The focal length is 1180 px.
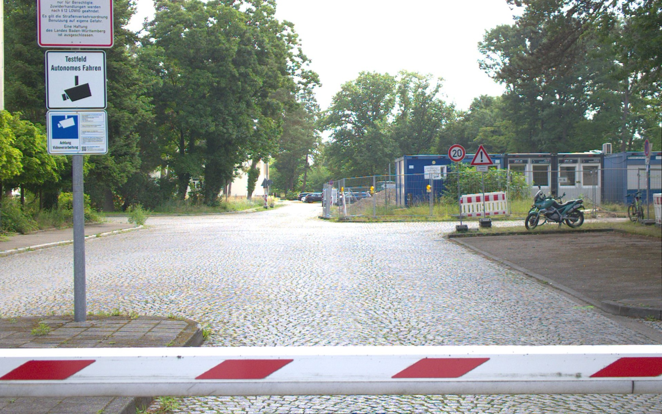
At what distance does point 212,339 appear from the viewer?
11657 millimetres

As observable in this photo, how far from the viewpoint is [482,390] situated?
115 inches

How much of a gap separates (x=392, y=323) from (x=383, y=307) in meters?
2.05

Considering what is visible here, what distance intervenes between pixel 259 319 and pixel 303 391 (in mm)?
11016

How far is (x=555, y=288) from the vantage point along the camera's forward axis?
20.0 metres

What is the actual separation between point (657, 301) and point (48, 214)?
3454 cm

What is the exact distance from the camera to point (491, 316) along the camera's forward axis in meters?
15.2

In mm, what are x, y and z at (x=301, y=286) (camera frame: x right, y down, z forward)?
(-435, 1318, 18836)

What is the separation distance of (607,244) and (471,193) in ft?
79.8

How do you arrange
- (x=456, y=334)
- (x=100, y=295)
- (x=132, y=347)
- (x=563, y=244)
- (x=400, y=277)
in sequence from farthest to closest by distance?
(x=563, y=244) > (x=400, y=277) > (x=100, y=295) > (x=456, y=334) > (x=132, y=347)

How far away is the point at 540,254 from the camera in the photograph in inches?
1117

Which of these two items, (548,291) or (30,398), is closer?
(30,398)

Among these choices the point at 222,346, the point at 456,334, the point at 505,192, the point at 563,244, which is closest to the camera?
the point at 222,346

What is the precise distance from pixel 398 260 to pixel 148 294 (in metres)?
10.4

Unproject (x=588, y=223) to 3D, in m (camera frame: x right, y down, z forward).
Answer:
(9.59, 0.74, 43.62)

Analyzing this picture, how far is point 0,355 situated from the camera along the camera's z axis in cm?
959

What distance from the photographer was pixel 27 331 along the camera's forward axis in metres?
11.3

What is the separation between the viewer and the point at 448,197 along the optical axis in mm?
57151

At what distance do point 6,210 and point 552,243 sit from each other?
65.7ft

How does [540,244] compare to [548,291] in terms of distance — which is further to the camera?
[540,244]

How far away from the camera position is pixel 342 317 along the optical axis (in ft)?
47.4

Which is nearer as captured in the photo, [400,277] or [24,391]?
[24,391]

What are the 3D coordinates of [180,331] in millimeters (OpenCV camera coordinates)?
(-1427, 1230, 11387)
